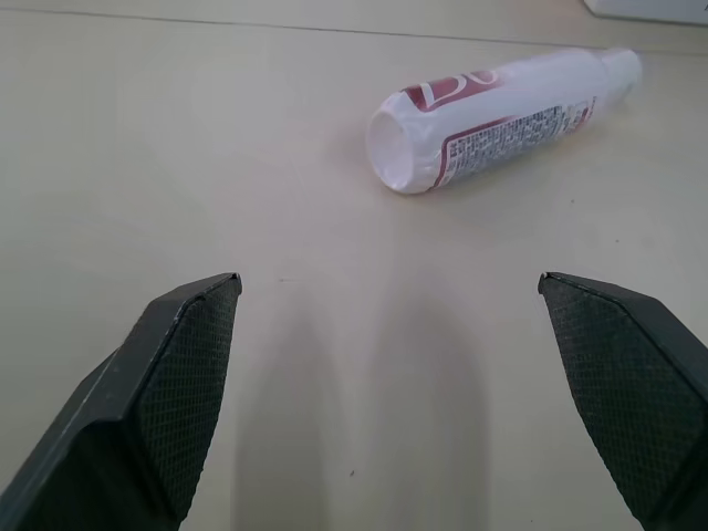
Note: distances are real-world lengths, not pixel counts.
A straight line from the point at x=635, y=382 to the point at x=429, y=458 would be 6.2 cm long.
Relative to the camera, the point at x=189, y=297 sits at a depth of 7.7 cm.
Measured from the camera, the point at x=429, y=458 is 11.6 cm away.
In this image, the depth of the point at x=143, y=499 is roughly 6.1 cm.
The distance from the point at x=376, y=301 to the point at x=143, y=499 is 8.9 cm.
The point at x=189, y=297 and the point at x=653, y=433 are 7.7 cm apart.
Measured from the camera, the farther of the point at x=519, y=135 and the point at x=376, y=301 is the point at x=519, y=135.
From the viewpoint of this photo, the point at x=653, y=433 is 6.4 cm away.
